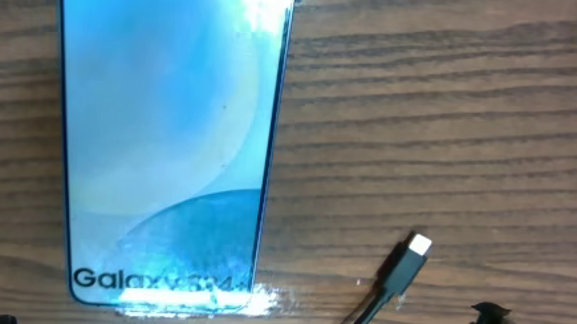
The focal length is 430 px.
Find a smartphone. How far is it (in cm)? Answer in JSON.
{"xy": [175, 12], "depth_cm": 13.8}
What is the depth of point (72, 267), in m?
0.170
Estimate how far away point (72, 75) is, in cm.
14.3
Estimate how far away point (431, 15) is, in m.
0.153
